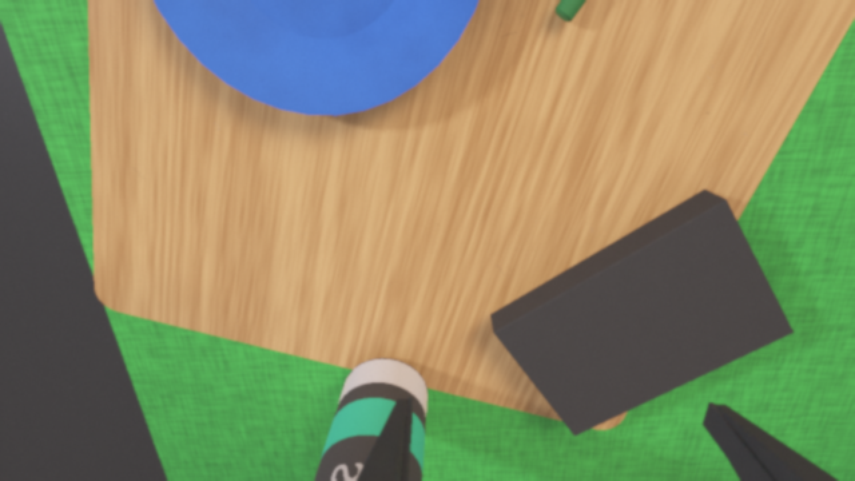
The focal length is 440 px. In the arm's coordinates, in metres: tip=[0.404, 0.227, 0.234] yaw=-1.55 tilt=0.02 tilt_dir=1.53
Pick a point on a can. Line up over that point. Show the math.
Can: pixel (369, 416)
Spot straight below the gripper: (490, 200)
Offset right in the image ~ -0.061 m
Offset up in the image ~ -0.101 m
Image right, in the arm's axes = (cos(yaw), sin(yaw)) = (cos(-1.55), sin(-1.55)) = (0.021, -1.000)
Image up, in the arm's axes = (-sin(yaw), cos(yaw)) = (1.000, 0.021)
Move = offset right * image right + offset up * image up = -0.061 * (0.021, -1.000) + (-0.101) * (1.000, 0.021) = (-0.102, 0.059) m
Goal = tip + move = (0.404, 0.227) + (-0.102, 0.059) = (0.302, 0.286) m
Distance to move = sqrt((-0.102)**2 + 0.059**2) = 0.118 m
Lined up before moving (within 0.02 m)? 0.118 >= 0.02, so no
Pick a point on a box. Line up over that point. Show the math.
Box: pixel (644, 314)
Spot straight below the gripper: (490, 200)
Offset right in the image ~ 0.082 m
Offset up in the image ~ -0.056 m
Image right, in the arm's axes = (cos(yaw), sin(yaw)) = (cos(-1.55), sin(-1.55)) = (0.021, -1.000)
Image up, in the arm's axes = (-sin(yaw), cos(yaw)) = (1.000, 0.021)
Move = offset right * image right + offset up * image up = 0.082 * (0.021, -1.000) + (-0.056) * (1.000, 0.021) = (-0.054, -0.083) m
Goal = tip + move = (0.404, 0.227) + (-0.054, -0.083) = (0.350, 0.144) m
Distance to move = sqrt((-0.054)**2 + (-0.083)**2) = 0.099 m
Lined up before moving (within 0.02 m)? 0.099 >= 0.02, so no
